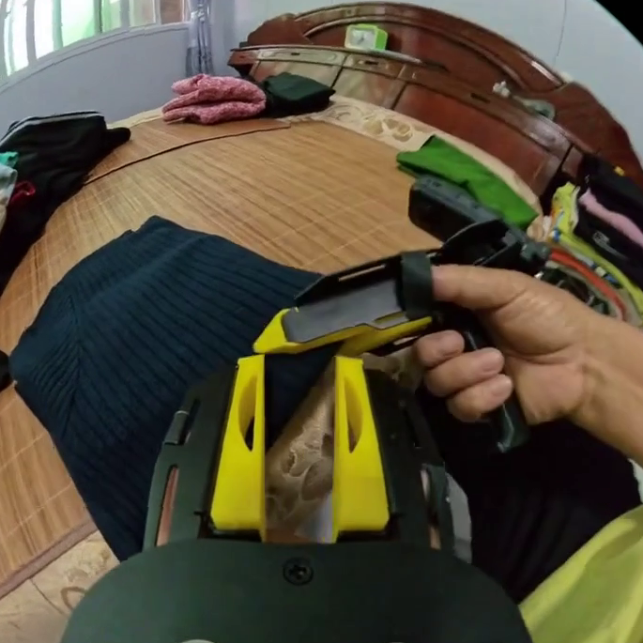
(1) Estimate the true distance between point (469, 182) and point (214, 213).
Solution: 68.4 centimeters
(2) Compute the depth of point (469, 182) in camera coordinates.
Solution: 65.8 centimeters
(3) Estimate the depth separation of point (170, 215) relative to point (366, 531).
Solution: 39.5 centimeters
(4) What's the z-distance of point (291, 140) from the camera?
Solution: 79.9 centimeters
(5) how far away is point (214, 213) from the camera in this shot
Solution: 46.4 centimeters
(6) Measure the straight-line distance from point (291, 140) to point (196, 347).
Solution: 87.3 centimeters
